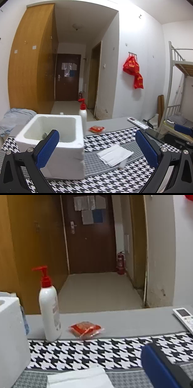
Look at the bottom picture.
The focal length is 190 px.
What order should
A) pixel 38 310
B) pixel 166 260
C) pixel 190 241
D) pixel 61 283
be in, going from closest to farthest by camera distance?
pixel 190 241, pixel 166 260, pixel 38 310, pixel 61 283

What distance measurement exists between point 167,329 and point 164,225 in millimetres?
1217

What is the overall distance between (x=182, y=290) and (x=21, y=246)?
56.27 inches

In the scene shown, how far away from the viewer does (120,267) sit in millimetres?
3830

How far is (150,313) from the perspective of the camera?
2.012 ft

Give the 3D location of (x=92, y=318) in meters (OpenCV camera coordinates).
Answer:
(-0.010, 0.087, 0.606)

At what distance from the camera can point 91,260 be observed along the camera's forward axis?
4.006 meters

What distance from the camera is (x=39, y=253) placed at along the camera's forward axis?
2119mm

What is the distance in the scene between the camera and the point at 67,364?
40.2 centimetres

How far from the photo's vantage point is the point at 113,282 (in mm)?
3399

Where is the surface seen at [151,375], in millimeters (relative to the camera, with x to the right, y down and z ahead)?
(33, 48, 99)

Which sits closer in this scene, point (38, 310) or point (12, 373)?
point (12, 373)

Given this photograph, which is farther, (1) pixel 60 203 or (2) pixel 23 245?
(1) pixel 60 203

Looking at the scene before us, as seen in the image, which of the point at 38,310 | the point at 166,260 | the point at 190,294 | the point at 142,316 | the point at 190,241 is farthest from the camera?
the point at 38,310

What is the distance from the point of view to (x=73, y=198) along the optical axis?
3565 millimetres

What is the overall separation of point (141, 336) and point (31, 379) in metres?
0.298

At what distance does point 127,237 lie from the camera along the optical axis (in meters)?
3.393

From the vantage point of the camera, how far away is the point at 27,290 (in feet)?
5.594

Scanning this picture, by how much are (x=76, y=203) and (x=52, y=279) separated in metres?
1.909

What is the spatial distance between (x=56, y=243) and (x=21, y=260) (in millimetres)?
1602

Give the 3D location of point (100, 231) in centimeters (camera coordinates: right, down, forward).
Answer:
(9.9, -123.3, 380.4)

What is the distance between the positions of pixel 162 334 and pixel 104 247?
3.574 m

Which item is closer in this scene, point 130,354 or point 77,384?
point 77,384
